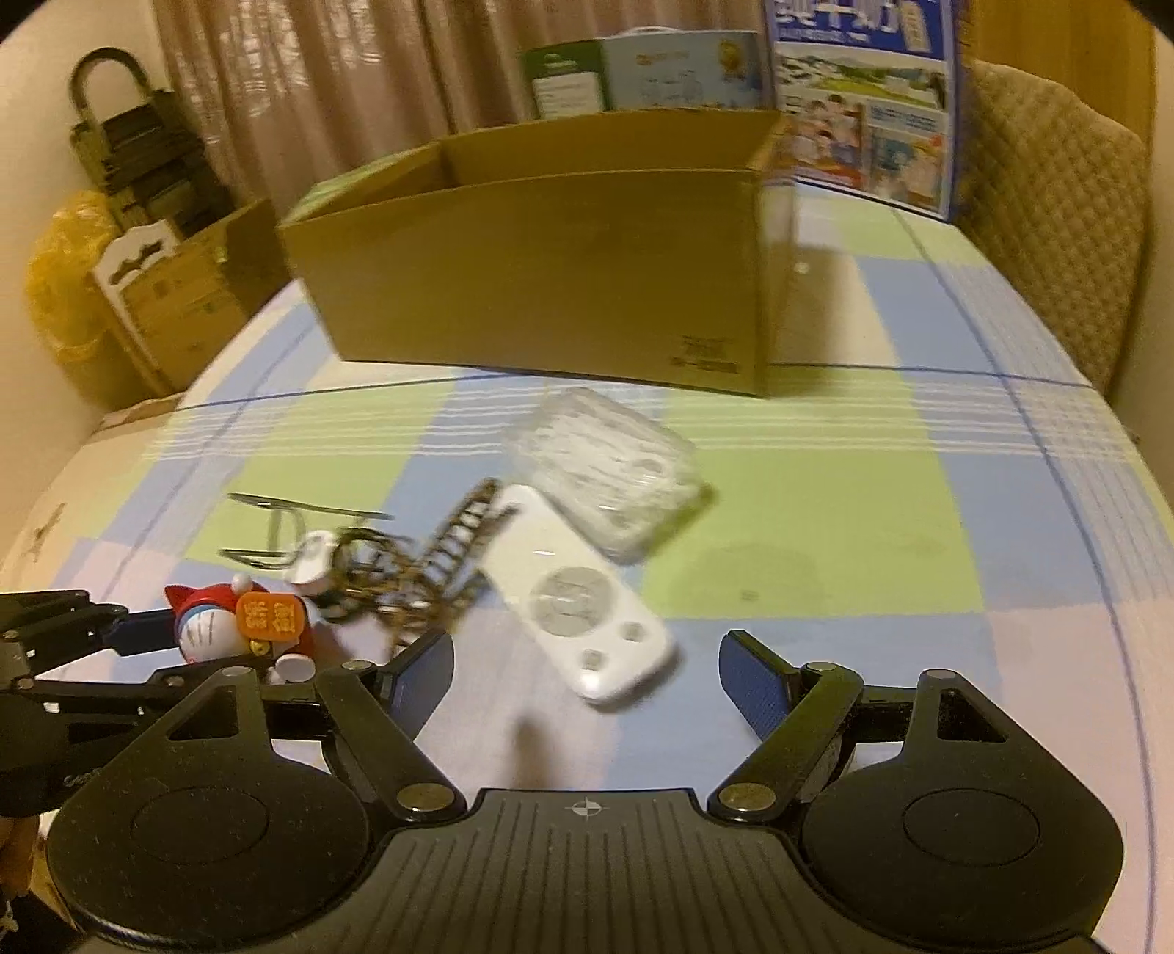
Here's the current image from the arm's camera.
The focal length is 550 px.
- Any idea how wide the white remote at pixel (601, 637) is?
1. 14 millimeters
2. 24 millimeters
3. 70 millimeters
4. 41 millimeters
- 4.
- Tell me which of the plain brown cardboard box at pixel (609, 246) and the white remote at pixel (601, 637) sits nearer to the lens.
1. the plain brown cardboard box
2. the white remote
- 2.
